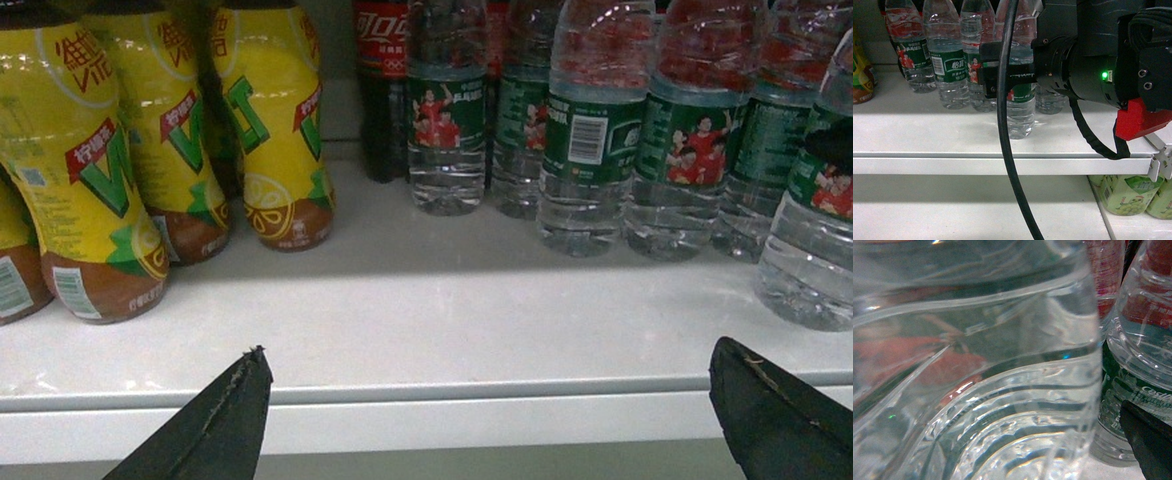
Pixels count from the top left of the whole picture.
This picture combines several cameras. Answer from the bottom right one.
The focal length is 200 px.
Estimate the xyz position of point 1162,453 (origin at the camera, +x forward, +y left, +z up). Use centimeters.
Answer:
(7.3, -5.4, -3.2)

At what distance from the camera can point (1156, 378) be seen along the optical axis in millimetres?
90

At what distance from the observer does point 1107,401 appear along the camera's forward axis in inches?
4.58

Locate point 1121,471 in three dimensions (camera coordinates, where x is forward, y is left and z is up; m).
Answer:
(0.163, -0.086, -0.087)

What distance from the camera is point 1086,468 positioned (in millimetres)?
166

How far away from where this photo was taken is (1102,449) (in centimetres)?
15.5

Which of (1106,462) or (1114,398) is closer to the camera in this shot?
(1114,398)

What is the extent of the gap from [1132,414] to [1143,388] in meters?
0.01

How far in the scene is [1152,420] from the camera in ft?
0.27

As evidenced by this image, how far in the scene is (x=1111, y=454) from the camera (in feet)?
0.50

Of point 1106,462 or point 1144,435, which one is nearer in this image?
point 1144,435

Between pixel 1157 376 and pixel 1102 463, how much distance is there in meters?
0.11

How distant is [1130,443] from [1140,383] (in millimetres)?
29

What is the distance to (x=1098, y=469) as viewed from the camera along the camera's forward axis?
6.49 inches

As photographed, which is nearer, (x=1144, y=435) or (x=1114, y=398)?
(x=1144, y=435)

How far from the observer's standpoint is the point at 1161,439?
0.07m
